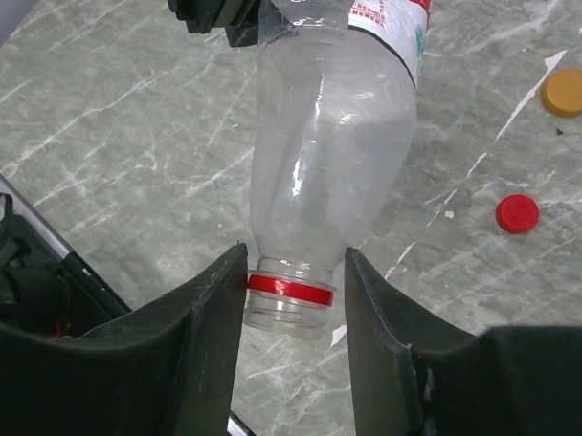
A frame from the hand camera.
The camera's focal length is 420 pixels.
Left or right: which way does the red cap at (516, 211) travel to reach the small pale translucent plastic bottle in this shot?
Left.
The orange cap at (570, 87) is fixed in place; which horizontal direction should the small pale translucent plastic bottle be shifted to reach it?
Right.
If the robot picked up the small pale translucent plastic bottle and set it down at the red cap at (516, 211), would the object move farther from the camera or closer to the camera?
Farther.
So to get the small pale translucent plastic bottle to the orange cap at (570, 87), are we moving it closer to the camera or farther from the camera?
Farther.
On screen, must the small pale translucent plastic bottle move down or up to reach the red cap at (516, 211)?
Down.
